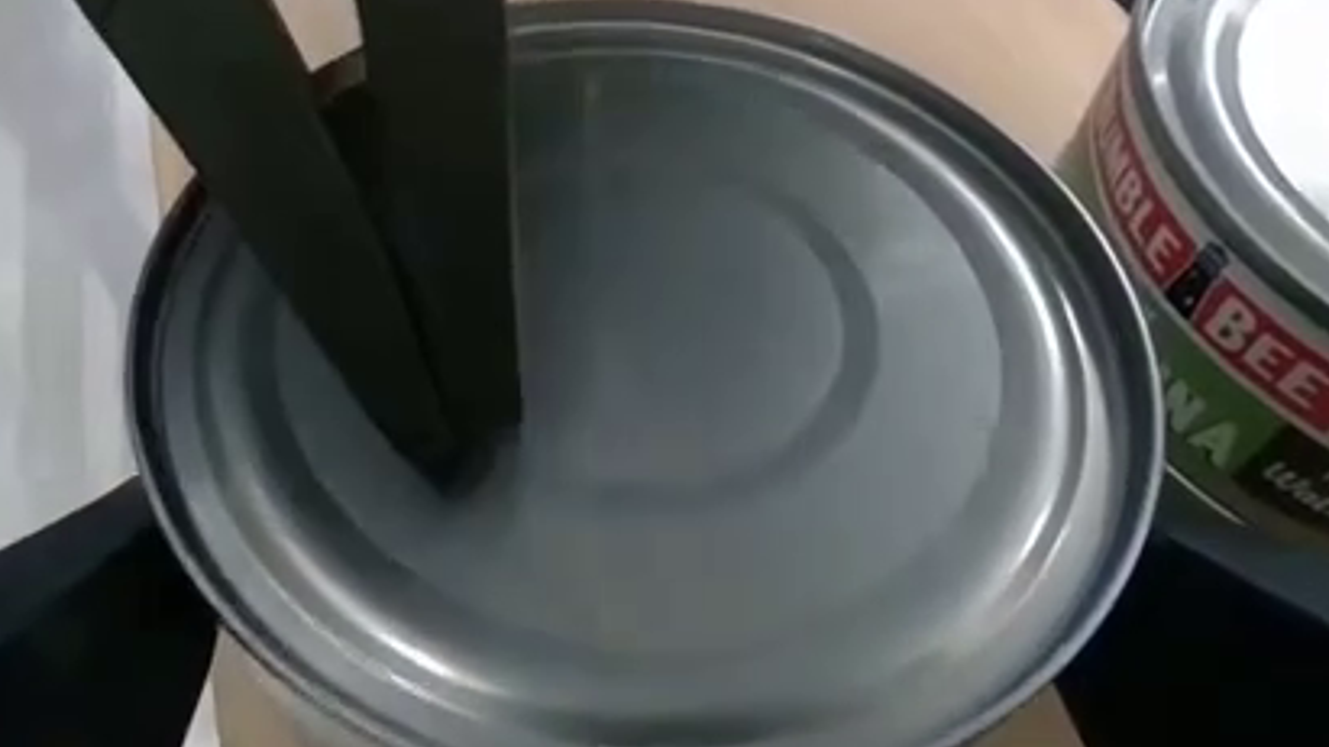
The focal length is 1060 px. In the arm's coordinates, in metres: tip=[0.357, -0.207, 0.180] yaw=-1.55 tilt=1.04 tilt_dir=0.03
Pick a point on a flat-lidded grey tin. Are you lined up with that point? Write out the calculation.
Flat-lidded grey tin: pixel (651, 658)
Where the gripper would land if lowered vertically: (650, 515)
Gap right in the picture: about -0.002 m
Gap up in the picture: about -0.024 m
Picture right, in the arm's axes = (cos(yaw), sin(yaw)) = (cos(-1.55), sin(-1.55)) = (0.021, -1.000)
Picture up, in the arm's axes = (-sin(yaw), cos(yaw)) = (1.000, 0.021)
Move = gap right * picture right + gap up * picture up = -0.002 * (0.021, -1.000) + (-0.024) * (1.000, 0.021) = (-0.024, 0.001) m
New position = tip + move = (0.357, -0.207) + (-0.024, 0.001) = (0.333, -0.206) m
Length of the move = sqrt((-0.024)^2 + 0.001^2) = 0.024 m
Lined up (within 0.02 m)? 0.024 >= 0.02, so no
